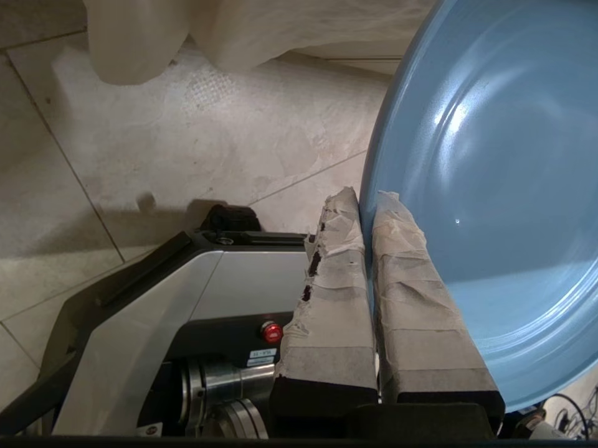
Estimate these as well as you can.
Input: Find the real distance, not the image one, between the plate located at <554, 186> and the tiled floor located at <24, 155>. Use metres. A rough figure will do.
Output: 0.63
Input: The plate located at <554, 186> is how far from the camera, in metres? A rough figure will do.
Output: 0.17
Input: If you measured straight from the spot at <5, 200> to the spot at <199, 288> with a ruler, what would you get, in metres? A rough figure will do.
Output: 0.32
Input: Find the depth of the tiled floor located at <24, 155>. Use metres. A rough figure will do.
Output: 0.57
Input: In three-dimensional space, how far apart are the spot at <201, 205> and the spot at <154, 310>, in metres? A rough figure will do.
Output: 0.28
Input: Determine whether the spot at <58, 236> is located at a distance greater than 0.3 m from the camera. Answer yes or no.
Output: Yes.
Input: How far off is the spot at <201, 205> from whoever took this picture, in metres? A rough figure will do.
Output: 0.72
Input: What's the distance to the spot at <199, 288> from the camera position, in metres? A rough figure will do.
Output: 0.48
